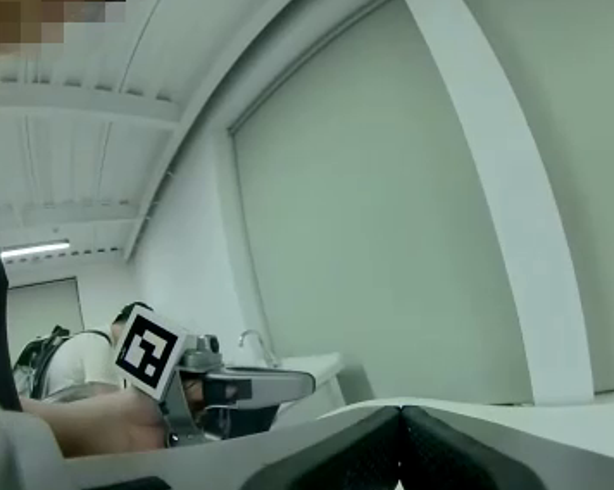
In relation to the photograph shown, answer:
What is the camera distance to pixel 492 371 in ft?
2.67

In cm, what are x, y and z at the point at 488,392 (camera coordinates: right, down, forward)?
(75.0, 64.1, 81.6)

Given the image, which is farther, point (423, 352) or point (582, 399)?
point (423, 352)

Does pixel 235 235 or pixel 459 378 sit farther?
pixel 235 235

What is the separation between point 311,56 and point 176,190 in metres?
2.01

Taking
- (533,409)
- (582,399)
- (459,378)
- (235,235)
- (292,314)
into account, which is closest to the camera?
(582,399)

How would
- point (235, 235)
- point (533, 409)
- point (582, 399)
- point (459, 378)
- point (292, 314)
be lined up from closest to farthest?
point (582, 399) < point (533, 409) < point (459, 378) < point (292, 314) < point (235, 235)

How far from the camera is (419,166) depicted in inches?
42.53

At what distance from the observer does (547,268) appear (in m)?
0.57

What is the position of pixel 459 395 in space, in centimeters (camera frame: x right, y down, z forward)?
(65.9, 69.4, 91.6)

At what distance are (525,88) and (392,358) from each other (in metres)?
1.38

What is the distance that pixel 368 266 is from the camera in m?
1.29

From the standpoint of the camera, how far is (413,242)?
1.11 metres

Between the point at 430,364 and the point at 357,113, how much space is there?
1.35m

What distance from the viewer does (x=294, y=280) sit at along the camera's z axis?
1.74 meters

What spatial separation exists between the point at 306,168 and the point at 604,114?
59.77 inches

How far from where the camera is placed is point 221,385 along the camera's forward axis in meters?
0.26

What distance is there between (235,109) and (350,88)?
1132 mm

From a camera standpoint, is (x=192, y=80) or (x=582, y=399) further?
(x=192, y=80)

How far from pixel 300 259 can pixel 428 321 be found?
89.1cm

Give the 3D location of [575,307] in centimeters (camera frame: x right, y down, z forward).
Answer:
(79.2, 17.2, 49.2)

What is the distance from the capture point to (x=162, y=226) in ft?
11.17

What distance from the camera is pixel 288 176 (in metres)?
1.76
